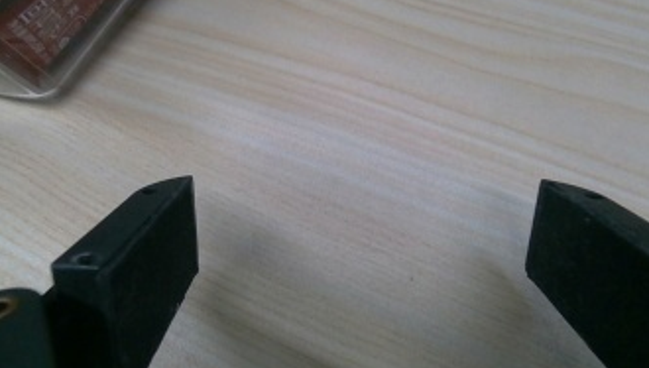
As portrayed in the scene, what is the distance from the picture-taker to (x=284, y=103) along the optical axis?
131 millimetres

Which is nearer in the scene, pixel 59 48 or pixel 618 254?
pixel 618 254

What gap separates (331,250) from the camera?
4.45 inches

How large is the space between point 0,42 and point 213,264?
3.14 inches

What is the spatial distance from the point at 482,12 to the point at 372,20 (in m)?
0.04

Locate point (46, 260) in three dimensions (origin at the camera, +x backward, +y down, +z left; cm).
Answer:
(-11.2, 2.0, 7.3)

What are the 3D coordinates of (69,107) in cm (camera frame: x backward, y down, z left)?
(-13.0, -2.4, 7.9)

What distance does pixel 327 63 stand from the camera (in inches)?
5.42

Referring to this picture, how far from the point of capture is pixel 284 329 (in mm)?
105

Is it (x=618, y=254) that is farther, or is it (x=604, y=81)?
(x=604, y=81)

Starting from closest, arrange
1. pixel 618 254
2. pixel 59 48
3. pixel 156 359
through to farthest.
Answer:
pixel 618 254 → pixel 156 359 → pixel 59 48

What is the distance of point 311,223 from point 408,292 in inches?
1.20

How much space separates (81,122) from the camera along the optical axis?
5.05 inches

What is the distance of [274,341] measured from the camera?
4.11 inches

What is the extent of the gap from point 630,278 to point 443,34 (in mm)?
100

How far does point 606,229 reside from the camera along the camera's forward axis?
0.07m

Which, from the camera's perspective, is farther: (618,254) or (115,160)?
(115,160)

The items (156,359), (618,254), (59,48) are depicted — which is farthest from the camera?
(59,48)

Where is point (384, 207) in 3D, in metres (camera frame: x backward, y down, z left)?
(-0.118, 0.006, -0.016)

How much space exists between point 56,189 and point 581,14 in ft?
0.59

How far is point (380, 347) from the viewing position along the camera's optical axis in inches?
4.09

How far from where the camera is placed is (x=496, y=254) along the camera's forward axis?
11.3cm

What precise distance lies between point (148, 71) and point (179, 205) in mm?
75
